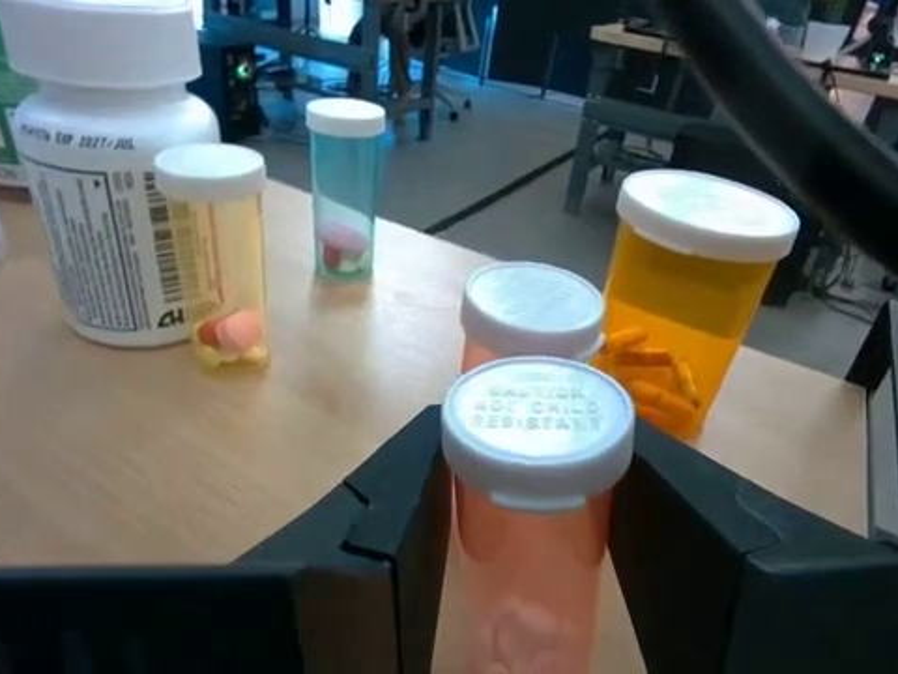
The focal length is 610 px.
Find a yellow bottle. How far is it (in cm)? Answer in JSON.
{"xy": [208, 175], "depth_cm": 14.1}
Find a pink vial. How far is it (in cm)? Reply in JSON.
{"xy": [537, 412], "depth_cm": 8.3}
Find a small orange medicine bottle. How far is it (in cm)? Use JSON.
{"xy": [708, 231], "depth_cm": 13.7}
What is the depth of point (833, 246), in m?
2.337
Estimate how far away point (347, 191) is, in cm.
21.1
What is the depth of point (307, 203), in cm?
28.0
